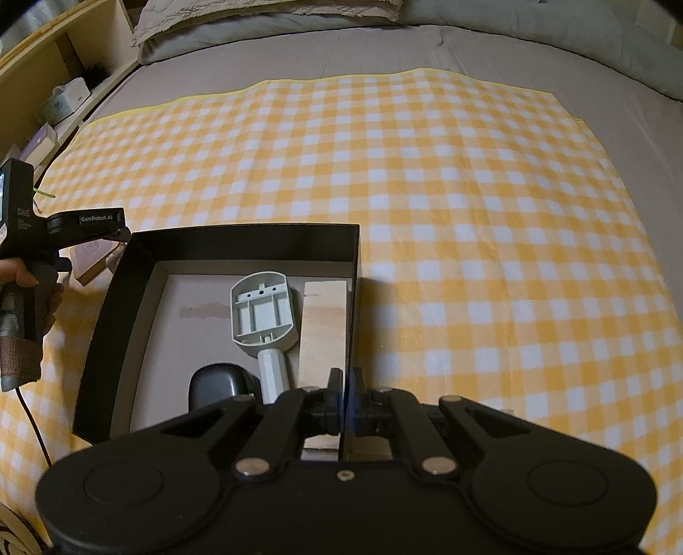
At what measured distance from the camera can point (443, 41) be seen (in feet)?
1.656

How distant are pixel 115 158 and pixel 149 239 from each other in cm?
32.0

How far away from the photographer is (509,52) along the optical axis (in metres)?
0.487

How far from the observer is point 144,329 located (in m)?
0.245

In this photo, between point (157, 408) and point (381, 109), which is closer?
point (157, 408)

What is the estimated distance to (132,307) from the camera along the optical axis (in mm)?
229

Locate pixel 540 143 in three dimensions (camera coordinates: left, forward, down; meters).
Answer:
(-0.257, 0.334, -0.205)

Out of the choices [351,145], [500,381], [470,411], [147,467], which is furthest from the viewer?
[351,145]

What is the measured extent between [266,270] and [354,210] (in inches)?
4.08

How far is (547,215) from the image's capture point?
279 mm

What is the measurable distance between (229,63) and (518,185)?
0.628 meters

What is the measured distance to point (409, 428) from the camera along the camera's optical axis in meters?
0.068

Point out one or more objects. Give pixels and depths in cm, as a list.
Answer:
- wooden block (322, 328): 22.8 cm
- black box (243, 241): 23.4 cm
- yellow-and-white checked cloth (469, 214): 28.4 cm

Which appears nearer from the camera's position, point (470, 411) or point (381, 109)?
point (470, 411)

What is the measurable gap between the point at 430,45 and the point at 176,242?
622 millimetres

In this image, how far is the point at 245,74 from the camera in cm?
48.1

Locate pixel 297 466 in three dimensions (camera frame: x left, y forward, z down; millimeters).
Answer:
(10, 56, 34)

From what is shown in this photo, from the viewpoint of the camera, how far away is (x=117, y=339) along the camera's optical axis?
0.209 meters
